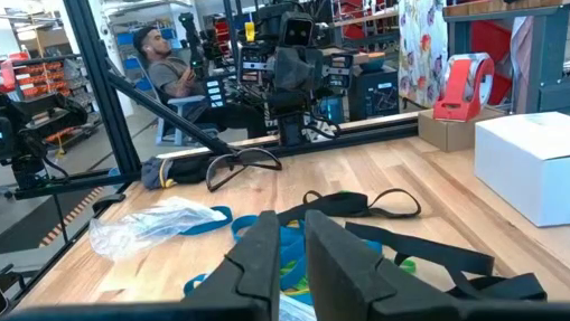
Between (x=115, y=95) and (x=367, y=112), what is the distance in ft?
5.957

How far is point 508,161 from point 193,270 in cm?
39.1

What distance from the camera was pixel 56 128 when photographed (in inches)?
29.17

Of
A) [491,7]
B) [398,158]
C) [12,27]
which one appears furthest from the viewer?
[12,27]

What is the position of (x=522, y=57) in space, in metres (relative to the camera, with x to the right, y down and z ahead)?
(1.646, -0.715, 2.658)

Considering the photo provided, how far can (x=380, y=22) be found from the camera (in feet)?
13.339

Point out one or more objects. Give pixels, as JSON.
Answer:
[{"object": "seated person", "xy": [169, 74]}]

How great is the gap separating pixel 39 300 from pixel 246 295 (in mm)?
467

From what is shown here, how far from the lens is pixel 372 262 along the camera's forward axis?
0.074 metres

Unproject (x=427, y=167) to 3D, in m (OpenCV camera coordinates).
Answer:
(0.225, 0.011, 0.595)

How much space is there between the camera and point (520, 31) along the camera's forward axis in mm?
2587

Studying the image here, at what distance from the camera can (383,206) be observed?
0.498 metres

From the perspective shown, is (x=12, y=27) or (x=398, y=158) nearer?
(x=398, y=158)

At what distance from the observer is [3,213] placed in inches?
113.52

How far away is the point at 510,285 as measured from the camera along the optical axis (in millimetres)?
292

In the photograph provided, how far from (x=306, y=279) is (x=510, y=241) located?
0.215 m

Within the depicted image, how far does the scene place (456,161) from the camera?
60.0 centimetres

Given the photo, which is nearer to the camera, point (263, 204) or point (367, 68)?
point (263, 204)
